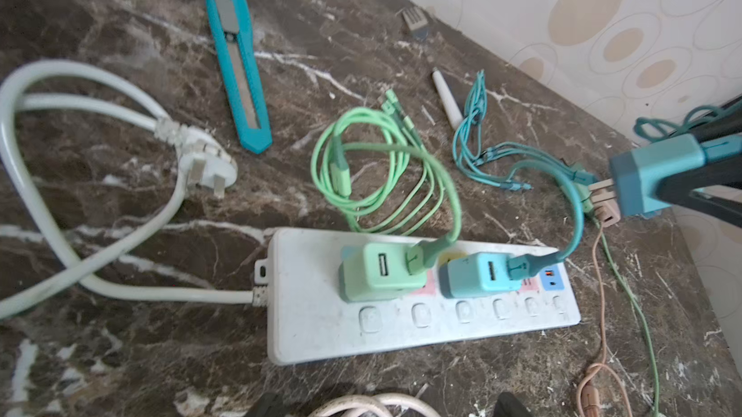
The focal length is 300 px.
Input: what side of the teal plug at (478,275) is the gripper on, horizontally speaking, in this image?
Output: Left.
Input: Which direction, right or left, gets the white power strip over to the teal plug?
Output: Right.
